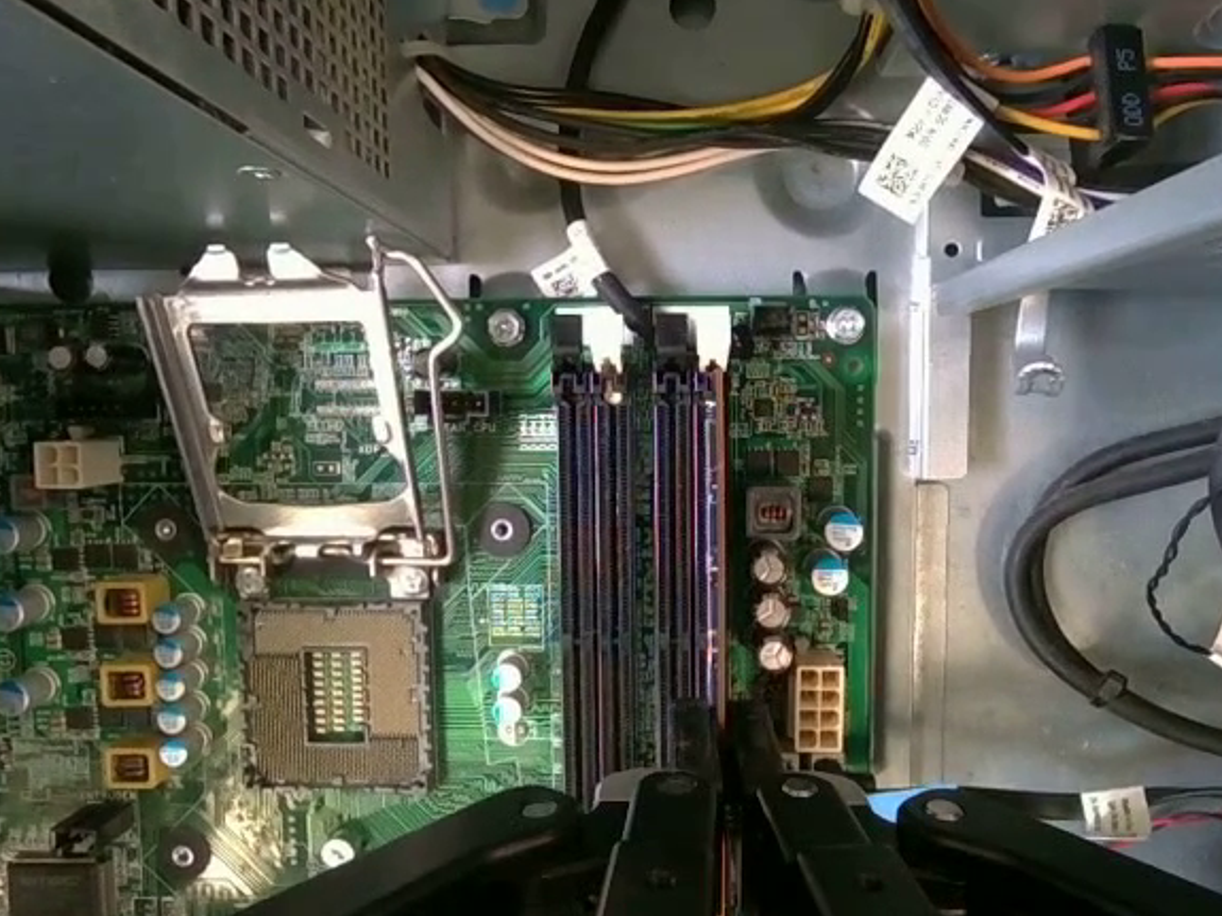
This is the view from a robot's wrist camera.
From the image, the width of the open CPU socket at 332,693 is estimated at 3.9 cm.
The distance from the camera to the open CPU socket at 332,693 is 18.6 cm.
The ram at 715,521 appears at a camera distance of 16.8 cm.
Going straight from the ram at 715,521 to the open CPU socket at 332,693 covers 9.4 cm.
